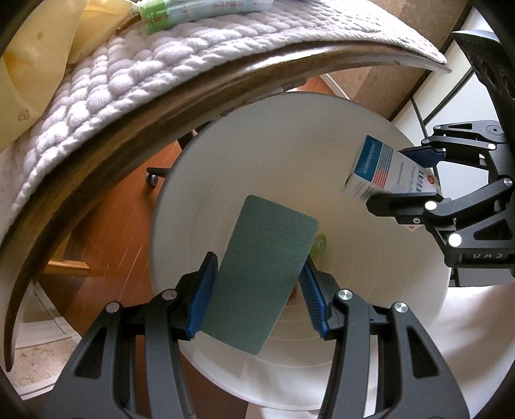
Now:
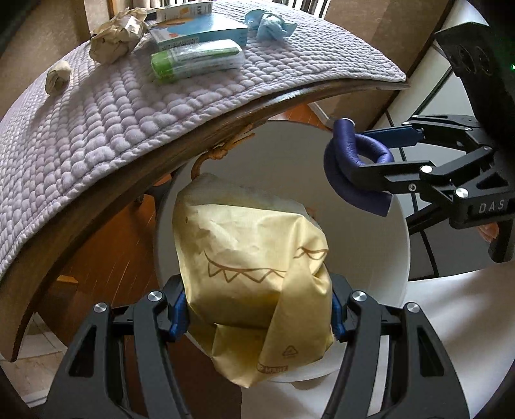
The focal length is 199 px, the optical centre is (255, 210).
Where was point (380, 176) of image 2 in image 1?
moved
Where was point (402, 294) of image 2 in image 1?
[438, 301]
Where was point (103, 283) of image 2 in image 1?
[115, 268]
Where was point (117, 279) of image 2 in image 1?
[129, 264]
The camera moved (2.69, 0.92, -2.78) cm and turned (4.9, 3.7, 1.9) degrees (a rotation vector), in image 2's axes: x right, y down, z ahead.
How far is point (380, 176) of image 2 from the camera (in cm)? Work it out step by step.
Same point in image 1: it moved, so can't triangulate
Depth by eye: about 9.0 cm
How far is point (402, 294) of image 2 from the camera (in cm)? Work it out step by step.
Same point in image 1: (438, 301)
Lens distortion: too large to triangulate
Depth by eye: about 14.8 cm
